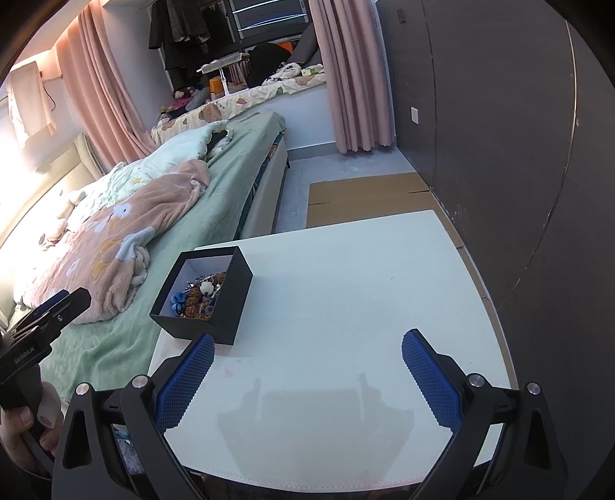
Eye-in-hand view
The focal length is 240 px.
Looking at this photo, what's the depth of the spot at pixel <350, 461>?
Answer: It's roughly 14.8cm from the lens.
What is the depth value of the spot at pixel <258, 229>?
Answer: Approximately 84.1cm.
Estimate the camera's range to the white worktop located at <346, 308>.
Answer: It's roughly 27.6cm from the lens.
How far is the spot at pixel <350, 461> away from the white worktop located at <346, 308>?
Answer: Somewhere around 17.6cm.
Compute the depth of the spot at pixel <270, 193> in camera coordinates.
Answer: I'd say 108.0cm.
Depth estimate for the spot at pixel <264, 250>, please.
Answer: Depth: 38.7cm.
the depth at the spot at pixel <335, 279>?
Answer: The camera is 31.2cm from the spot at pixel <335, 279>.
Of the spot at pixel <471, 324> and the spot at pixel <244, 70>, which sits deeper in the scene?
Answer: The spot at pixel <244, 70> is the farther one.
